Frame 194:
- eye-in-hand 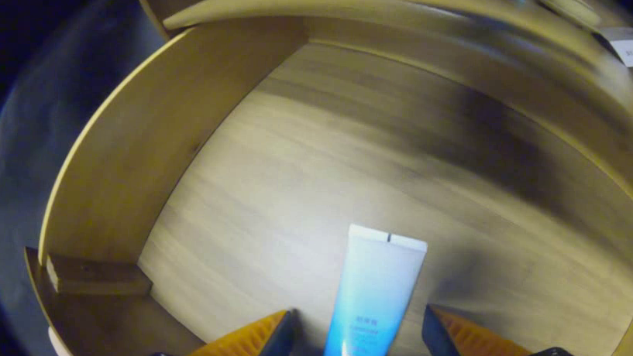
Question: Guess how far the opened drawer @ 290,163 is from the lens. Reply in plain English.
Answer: The distance from the camera to the opened drawer @ 290,163 comes out to 0.172m.

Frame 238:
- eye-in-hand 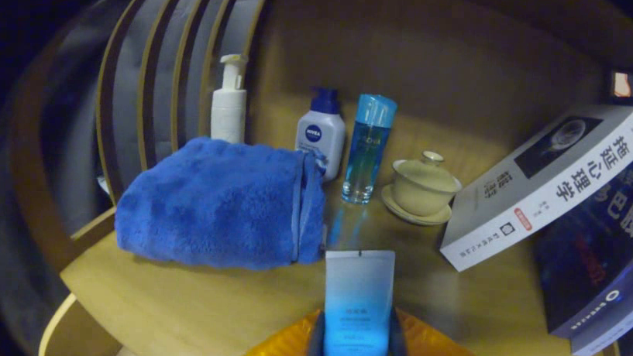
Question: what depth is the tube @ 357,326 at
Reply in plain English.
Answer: The tube @ 357,326 is at a depth of 0.103m.

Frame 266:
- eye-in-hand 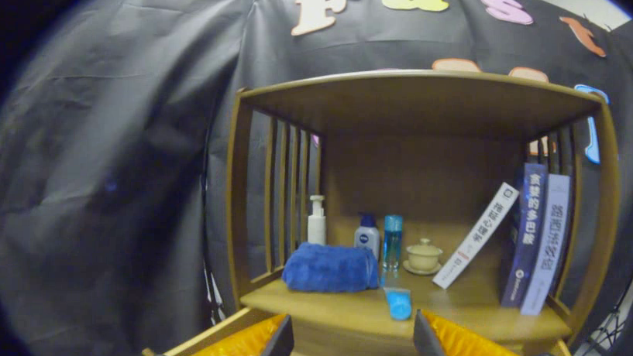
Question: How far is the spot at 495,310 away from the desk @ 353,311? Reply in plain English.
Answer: The straight-line distance between the spot at 495,310 and the desk @ 353,311 is 0.235m.

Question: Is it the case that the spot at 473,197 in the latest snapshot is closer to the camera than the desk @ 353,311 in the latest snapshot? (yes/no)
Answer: no

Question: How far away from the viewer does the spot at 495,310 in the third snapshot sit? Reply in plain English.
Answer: From where the picture was taken, the spot at 495,310 in the third snapshot is about 0.271m away.

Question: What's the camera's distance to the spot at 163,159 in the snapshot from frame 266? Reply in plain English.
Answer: Seen from the camera, the spot at 163,159 in the snapshot from frame 266 lies at a depth of 0.646m.

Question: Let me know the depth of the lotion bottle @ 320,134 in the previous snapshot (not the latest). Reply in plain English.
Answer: The lotion bottle @ 320,134 in the previous snapshot (not the latest) is at a depth of 0.306m.

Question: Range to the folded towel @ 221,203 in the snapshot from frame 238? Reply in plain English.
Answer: The estimated depth of the folded towel @ 221,203 in the snapshot from frame 238 from the camera is 0.162m.

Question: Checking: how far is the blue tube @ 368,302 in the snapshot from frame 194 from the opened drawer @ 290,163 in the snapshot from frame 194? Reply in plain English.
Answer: The actual distance between the blue tube @ 368,302 in the snapshot from frame 194 and the opened drawer @ 290,163 in the snapshot from frame 194 is close to 0.112m.

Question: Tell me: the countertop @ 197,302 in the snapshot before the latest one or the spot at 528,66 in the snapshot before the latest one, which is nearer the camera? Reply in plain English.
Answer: The nearer to the camera, of the countertop @ 197,302 in the snapshot before the latest one and the spot at 528,66 in the snapshot before the latest one, is the countertop @ 197,302 in the snapshot before the latest one.

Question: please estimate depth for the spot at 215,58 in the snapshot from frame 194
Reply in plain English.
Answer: Measured from the camera, the spot at 215,58 in the snapshot from frame 194 is 0.155m away.

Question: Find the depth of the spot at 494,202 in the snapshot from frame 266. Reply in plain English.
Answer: The camera is separated from the spot at 494,202 in the snapshot from frame 266 by 0.353m.

